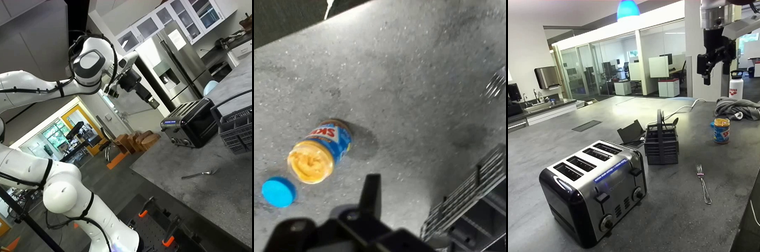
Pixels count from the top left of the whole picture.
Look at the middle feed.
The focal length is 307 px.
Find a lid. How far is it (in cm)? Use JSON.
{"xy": [279, 192], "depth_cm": 66.6}
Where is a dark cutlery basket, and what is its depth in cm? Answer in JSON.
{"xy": [490, 200], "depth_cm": 50.8}
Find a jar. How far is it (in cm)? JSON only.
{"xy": [325, 146], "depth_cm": 49.9}
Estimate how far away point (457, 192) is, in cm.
57.0
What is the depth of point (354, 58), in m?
0.529
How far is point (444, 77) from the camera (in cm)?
52.1
